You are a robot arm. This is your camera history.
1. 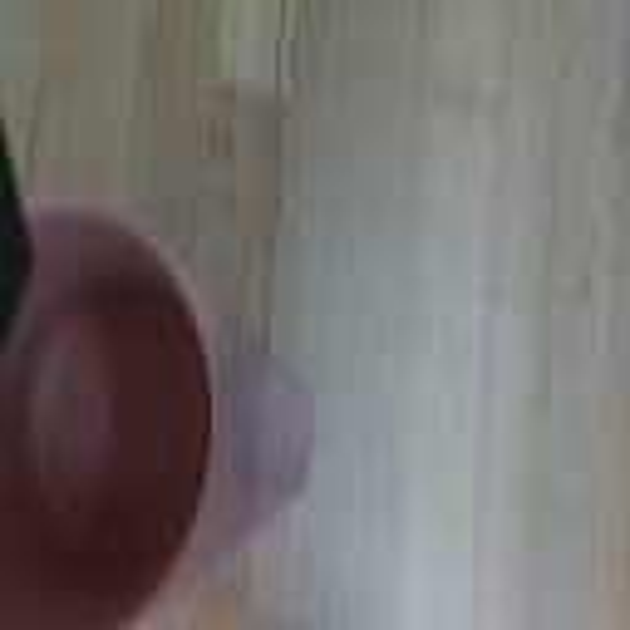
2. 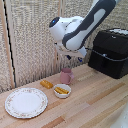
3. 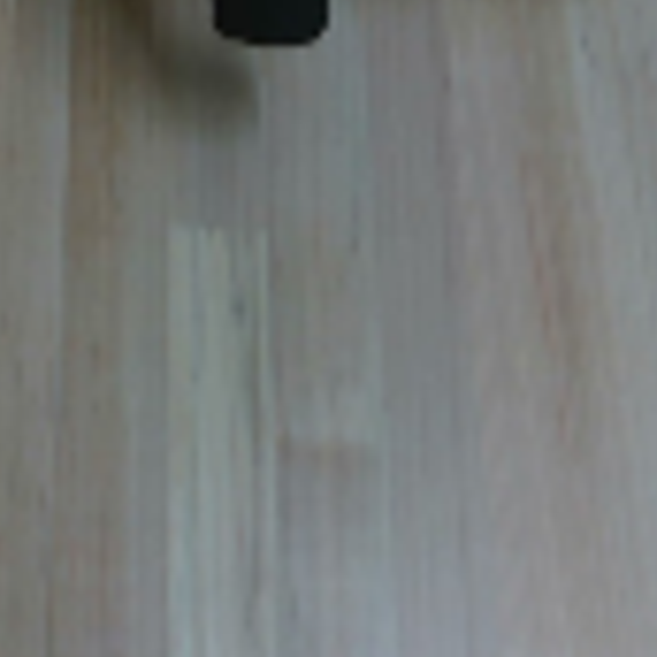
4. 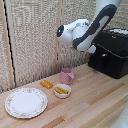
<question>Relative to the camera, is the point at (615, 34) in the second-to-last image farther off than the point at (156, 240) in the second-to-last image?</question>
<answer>yep</answer>
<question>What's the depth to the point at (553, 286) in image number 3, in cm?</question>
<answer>roughly 32.0 cm</answer>
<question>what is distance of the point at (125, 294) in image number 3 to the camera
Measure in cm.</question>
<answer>roughly 28.9 cm</answer>
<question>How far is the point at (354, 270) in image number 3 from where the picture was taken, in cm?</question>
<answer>roughly 30.7 cm</answer>
